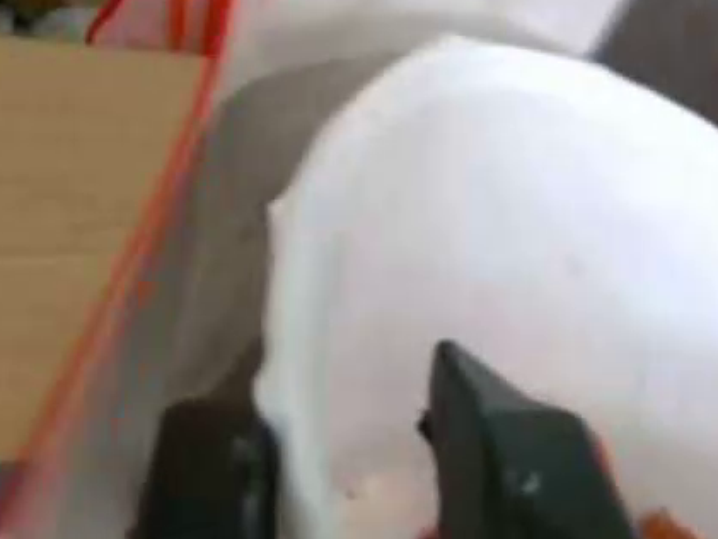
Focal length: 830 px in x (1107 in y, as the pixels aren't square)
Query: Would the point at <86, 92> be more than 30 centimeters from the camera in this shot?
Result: Yes.
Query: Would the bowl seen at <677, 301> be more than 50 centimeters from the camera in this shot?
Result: No.
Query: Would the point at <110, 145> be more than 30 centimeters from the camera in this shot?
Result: Yes.
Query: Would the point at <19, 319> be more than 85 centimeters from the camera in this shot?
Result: No.
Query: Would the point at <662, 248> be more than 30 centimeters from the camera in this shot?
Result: No.
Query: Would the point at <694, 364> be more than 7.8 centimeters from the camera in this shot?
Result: Yes.
